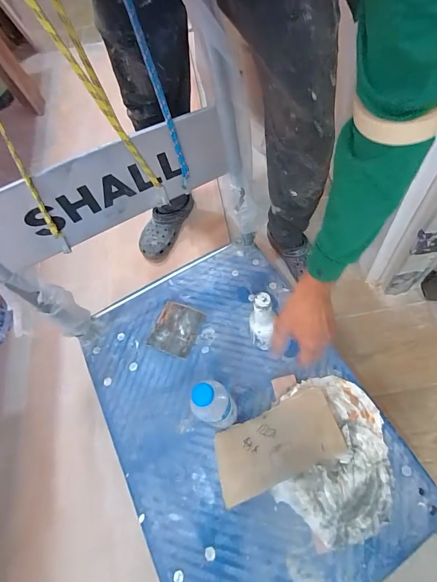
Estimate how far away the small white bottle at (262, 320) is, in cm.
63.9
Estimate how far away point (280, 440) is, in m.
0.58
